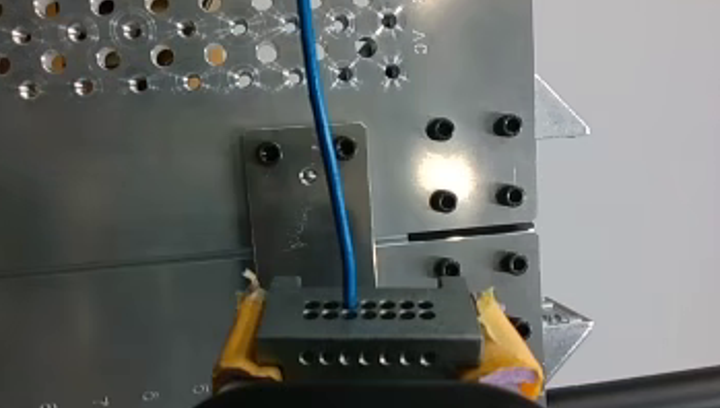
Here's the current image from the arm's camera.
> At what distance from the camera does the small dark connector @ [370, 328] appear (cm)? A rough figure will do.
Approximately 11cm.
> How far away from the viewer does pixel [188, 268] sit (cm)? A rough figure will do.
Roughly 25cm from the viewpoint.
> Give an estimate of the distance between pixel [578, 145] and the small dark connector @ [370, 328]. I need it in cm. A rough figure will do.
Roughly 23cm in a straight line.
